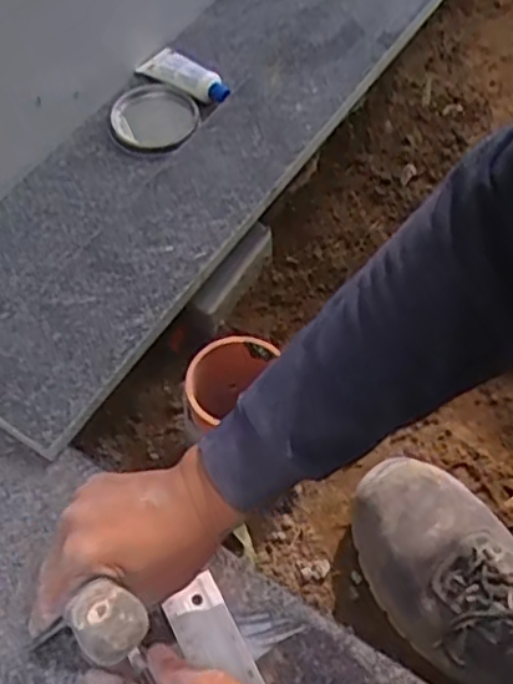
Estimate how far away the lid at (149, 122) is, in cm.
74.0
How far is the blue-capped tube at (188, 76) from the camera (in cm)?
76.2
